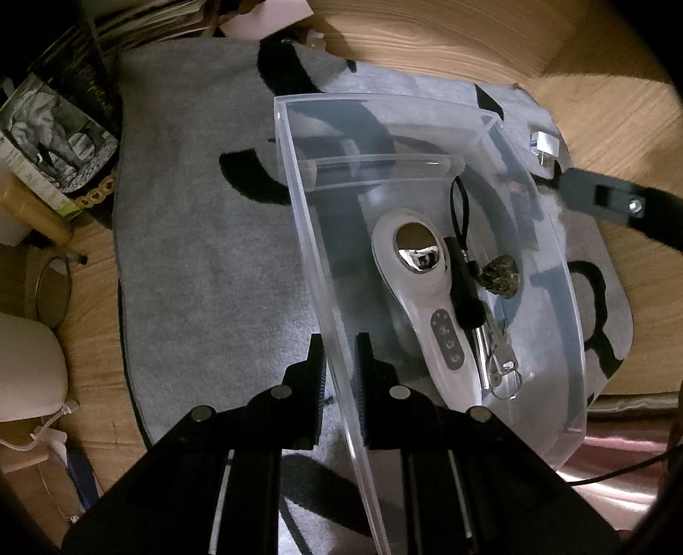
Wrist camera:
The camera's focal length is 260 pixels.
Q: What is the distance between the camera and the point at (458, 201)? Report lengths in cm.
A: Close to 20.2 cm.
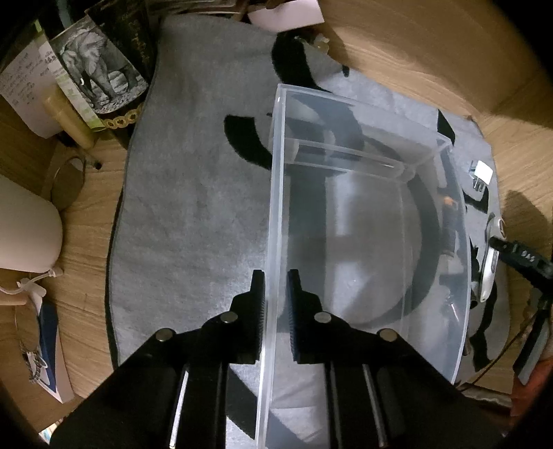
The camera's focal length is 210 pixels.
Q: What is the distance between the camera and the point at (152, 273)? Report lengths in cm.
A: Close to 15.0 cm.
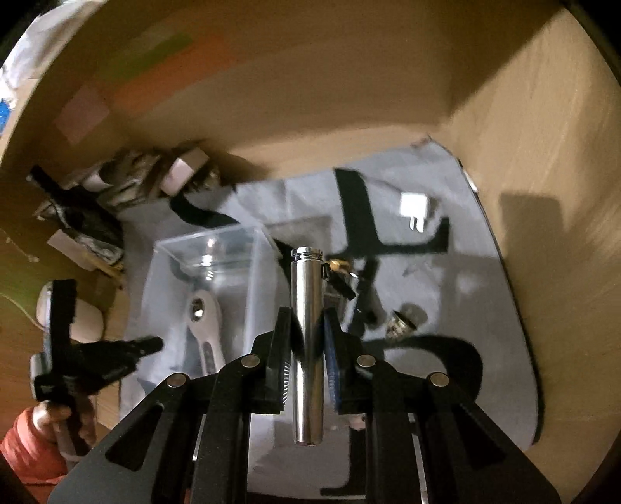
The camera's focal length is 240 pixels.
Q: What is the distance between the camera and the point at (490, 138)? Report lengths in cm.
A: Close to 21.6 cm.
